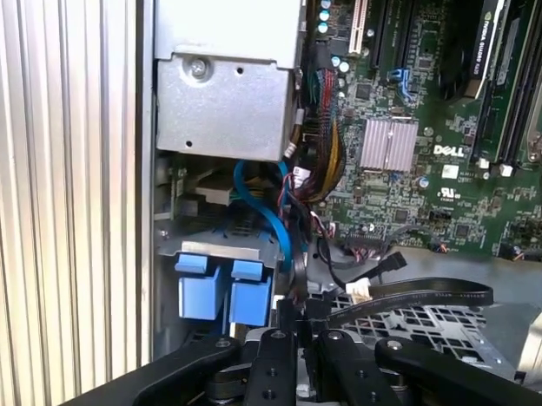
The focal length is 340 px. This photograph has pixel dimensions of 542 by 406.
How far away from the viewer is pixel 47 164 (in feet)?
1.154

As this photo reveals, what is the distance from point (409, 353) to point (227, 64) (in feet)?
0.456

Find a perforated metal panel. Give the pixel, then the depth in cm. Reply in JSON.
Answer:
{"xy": [410, 325], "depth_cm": 30.3}

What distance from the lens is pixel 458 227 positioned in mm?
314

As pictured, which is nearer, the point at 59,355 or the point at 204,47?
the point at 204,47

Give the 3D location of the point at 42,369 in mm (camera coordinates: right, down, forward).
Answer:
(-277, 202, 408)

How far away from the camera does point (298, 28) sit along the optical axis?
0.155 meters

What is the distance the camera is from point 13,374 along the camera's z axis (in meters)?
0.413

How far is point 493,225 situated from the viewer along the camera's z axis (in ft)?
1.023

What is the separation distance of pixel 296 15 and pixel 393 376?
0.147 metres

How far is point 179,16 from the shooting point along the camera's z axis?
156mm

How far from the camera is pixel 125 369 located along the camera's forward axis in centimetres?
40.0

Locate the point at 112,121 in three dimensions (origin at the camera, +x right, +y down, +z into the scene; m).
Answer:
(-0.156, -0.080, 0.338)

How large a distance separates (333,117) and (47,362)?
43.4 cm

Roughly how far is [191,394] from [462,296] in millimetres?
148

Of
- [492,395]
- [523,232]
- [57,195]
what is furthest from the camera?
[57,195]

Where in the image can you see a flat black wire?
[426,291]

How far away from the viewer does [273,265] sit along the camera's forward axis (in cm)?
19.3

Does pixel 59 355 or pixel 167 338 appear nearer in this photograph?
pixel 167 338

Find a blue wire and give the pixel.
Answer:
[276,225]
